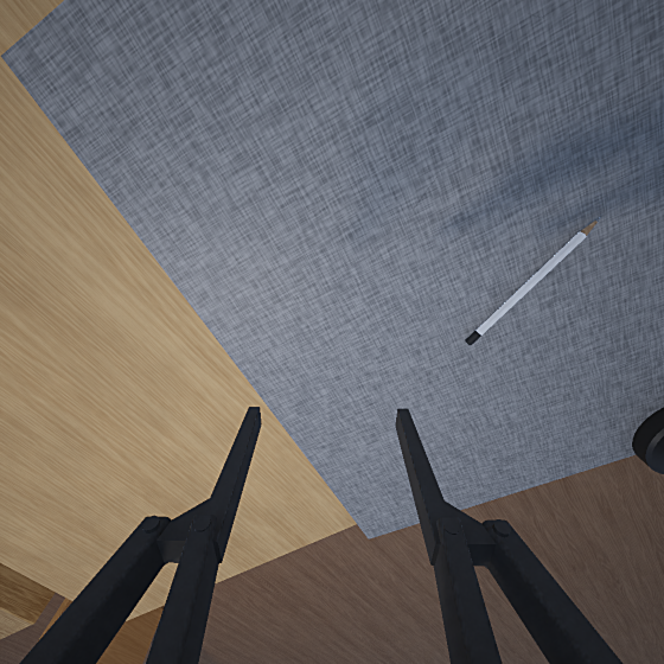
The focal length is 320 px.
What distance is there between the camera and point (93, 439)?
0.35 metres

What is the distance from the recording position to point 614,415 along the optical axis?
334 mm

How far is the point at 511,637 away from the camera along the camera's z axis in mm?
1800

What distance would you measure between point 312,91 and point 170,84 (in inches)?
3.74

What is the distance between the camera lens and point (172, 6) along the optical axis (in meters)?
0.20

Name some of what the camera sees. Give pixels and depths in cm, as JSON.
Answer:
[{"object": "pencil", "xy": [531, 282], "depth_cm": 26.6}]

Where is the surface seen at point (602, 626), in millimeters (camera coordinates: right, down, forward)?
(1474, 1603, 1746)

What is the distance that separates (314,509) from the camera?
401 mm

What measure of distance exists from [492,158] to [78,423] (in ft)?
1.51

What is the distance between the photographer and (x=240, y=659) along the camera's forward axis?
1.93m

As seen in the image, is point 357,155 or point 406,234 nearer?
point 357,155

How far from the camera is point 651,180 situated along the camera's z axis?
0.24 meters

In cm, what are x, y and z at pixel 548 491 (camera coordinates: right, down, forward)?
(86.8, 63.9, 128.7)

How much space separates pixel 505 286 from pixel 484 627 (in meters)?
0.25

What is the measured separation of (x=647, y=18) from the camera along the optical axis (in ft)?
0.65

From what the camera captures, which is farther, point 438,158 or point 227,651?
point 227,651

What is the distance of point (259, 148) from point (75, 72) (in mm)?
125
